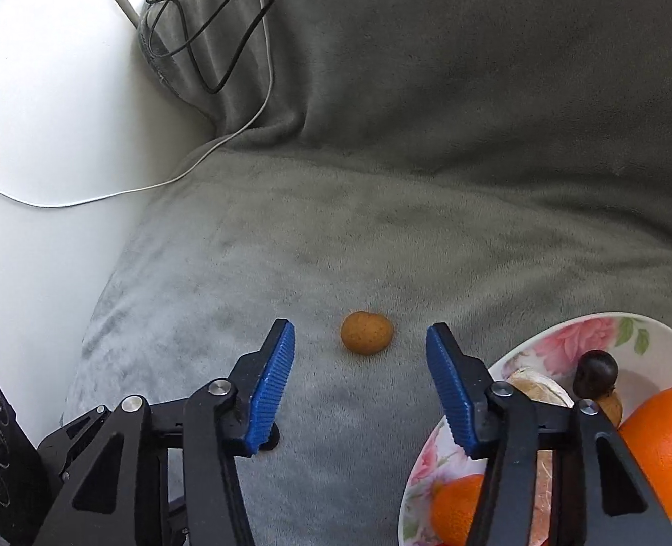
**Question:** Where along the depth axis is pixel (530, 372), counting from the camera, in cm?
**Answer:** 11.1

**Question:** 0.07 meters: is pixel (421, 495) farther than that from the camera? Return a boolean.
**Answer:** True

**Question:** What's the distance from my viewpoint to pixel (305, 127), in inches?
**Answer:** 10.8

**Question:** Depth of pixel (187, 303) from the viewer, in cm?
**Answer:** 24.6

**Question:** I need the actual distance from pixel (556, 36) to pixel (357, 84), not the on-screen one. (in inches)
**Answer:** 5.6

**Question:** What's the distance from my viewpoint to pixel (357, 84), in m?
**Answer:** 0.192

